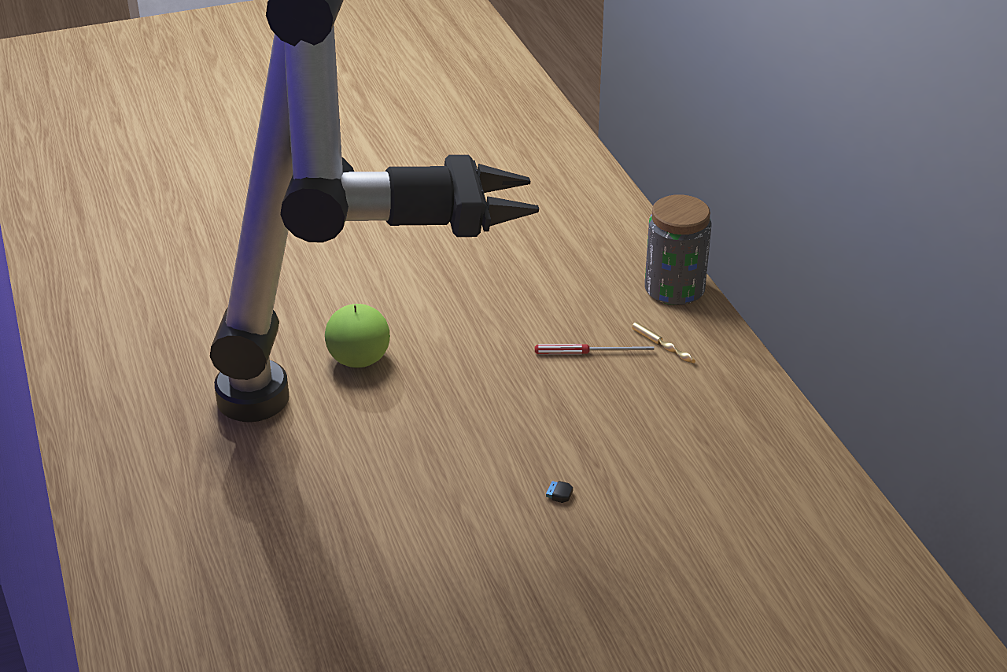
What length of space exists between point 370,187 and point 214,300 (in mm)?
516

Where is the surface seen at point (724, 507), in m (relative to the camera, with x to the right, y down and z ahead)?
(0.246, 0.191, 1.673)

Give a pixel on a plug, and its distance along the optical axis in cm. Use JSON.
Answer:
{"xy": [559, 491], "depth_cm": 167.9}

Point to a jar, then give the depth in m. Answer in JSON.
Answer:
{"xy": [677, 249], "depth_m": 1.906}

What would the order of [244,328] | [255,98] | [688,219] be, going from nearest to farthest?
[244,328], [688,219], [255,98]

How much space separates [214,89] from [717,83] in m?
0.83

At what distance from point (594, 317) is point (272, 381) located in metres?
0.43

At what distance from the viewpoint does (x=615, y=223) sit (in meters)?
2.12

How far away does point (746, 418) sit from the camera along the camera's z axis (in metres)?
1.79

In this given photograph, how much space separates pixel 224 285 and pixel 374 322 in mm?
280

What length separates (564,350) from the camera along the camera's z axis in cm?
187.9

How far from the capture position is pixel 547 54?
4069 millimetres

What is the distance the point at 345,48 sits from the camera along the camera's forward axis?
2.53m

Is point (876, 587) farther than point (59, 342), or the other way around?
point (59, 342)

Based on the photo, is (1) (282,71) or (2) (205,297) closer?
(1) (282,71)

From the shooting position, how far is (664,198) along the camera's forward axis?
1.94m

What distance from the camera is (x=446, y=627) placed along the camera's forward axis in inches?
60.56

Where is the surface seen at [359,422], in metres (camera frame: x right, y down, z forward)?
(-0.171, 0.103, 1.786)

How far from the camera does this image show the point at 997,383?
194.7 centimetres
